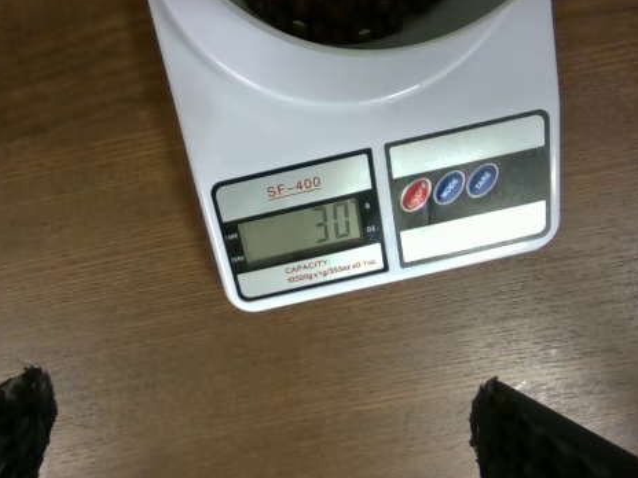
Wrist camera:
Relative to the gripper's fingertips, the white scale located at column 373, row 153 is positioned 4 cm right, 2 cm up and 11 cm forward.
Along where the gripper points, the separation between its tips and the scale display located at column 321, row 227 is 11 cm.
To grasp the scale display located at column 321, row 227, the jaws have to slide right.
